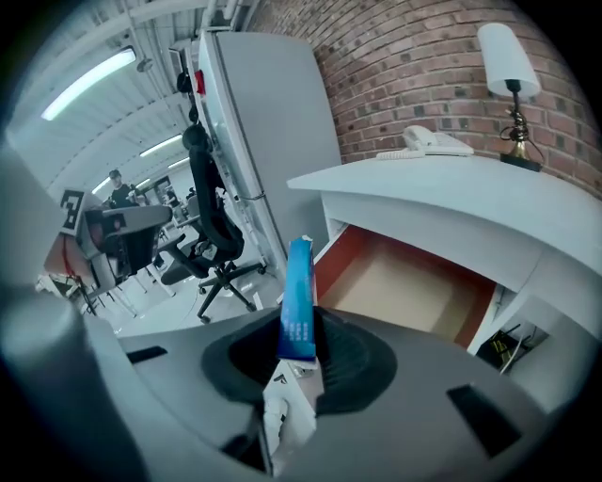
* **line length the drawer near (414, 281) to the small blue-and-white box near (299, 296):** 26.8cm.
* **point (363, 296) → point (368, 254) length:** 10.3cm.
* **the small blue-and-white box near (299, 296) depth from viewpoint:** 10.0cm.
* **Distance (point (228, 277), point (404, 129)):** 132.3cm.
